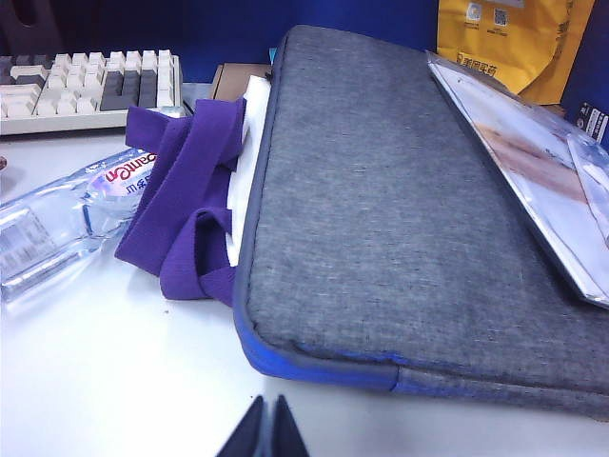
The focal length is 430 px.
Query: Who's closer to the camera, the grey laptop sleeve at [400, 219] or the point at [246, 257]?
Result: the point at [246, 257]
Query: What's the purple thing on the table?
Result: a folded fabric strap
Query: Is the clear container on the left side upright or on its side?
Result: It's lying on its side.
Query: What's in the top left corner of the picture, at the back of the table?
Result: It's a keyboard with white and dark grey keys.
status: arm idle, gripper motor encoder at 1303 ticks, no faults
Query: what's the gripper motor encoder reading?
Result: 1303 ticks
